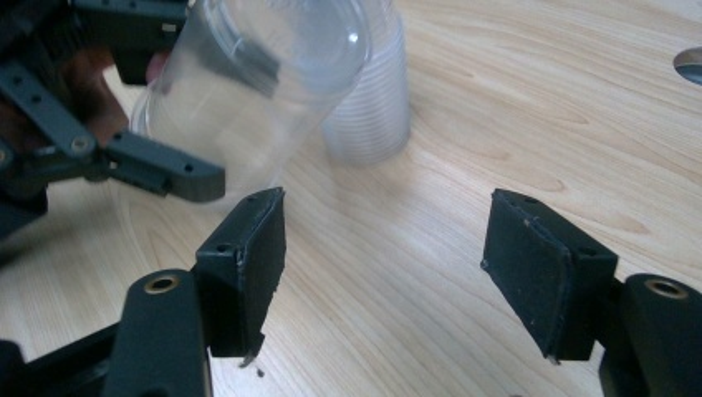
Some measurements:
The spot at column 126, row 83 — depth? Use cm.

approx. 19 cm

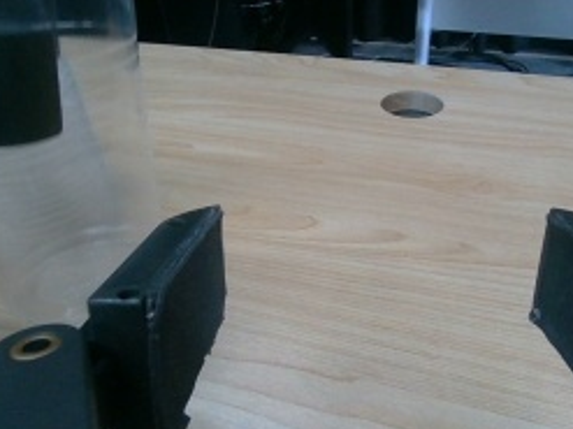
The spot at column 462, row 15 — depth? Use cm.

approx. 155 cm

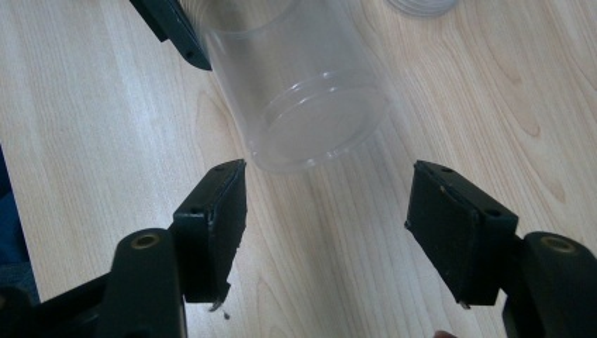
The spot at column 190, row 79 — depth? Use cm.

approx. 20 cm

